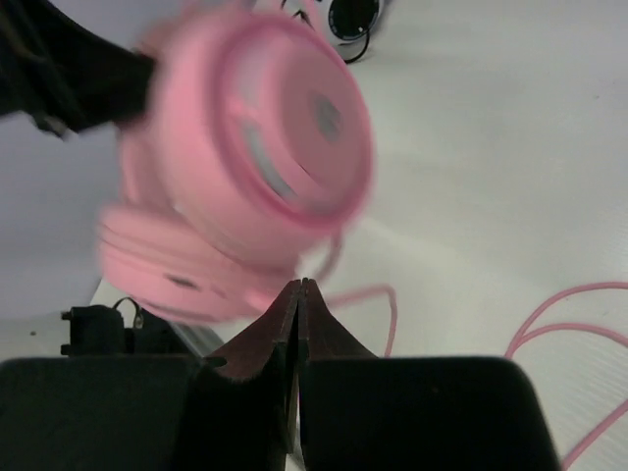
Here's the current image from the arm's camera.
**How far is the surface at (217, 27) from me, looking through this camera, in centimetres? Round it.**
Roughly 15 centimetres

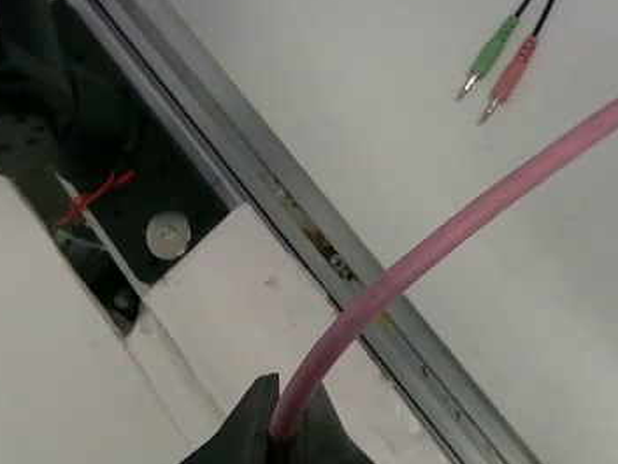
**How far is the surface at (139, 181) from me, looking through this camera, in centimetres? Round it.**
Roughly 43 centimetres

